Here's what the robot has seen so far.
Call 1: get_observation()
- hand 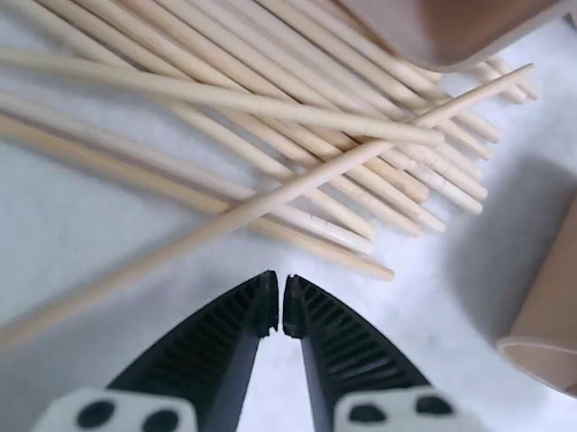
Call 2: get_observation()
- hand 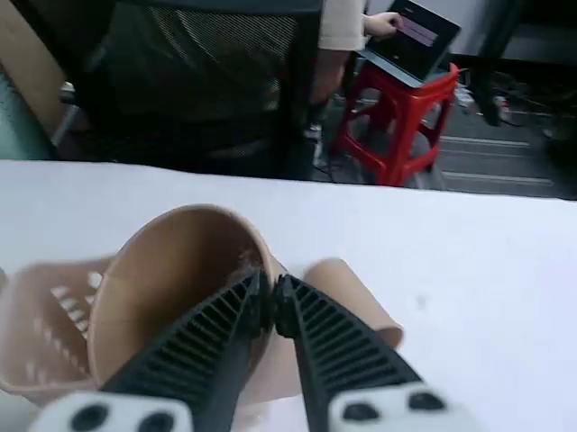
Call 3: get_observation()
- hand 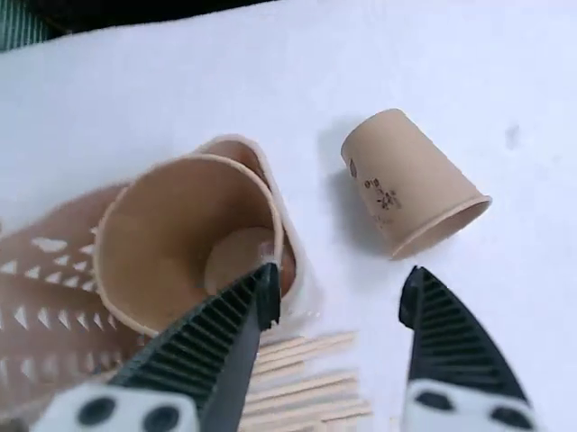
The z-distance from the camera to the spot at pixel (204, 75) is 15 inches.
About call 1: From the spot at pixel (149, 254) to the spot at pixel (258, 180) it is 2 inches.
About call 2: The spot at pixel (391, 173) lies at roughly 55 inches from the camera.
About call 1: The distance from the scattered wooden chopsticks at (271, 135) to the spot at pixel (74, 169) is 3 inches.
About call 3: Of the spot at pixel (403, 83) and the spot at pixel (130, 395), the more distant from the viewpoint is the spot at pixel (403, 83).
